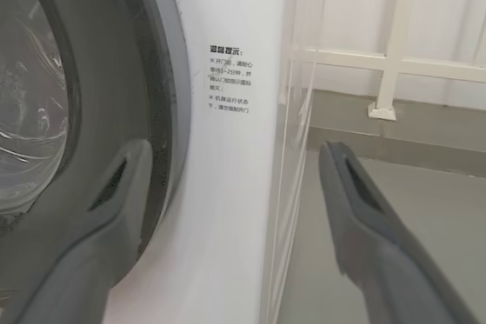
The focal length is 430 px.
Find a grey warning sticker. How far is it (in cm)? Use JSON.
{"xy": [228, 63], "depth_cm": 29.7}
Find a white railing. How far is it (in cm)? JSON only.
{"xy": [398, 65], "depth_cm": 117.2}
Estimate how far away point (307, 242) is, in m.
0.867
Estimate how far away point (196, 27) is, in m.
0.293
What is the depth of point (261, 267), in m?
0.366
